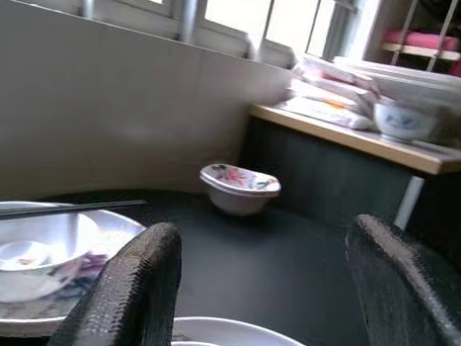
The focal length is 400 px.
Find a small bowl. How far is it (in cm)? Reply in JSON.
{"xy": [401, 123], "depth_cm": 70.2}
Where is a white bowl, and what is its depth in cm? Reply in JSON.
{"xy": [69, 235], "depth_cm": 39.0}
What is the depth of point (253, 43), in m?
0.86
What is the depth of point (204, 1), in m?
0.72
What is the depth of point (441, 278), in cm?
6.8
